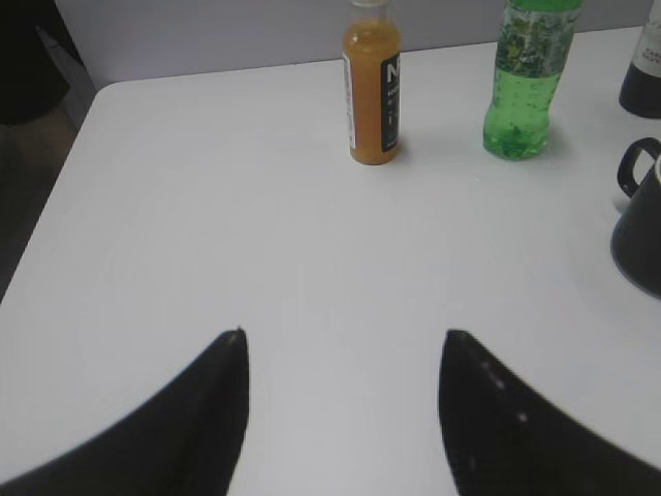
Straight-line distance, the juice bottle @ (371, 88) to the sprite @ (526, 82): 12.4 centimetres.
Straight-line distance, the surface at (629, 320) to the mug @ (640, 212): 7.5 centimetres.
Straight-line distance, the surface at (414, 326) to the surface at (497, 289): 7.0 centimetres.
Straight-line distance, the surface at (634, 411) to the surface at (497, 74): 27.4 centimetres.
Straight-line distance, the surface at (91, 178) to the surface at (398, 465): 37.6 centimetres.
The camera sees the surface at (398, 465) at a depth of 29.5 centimetres.
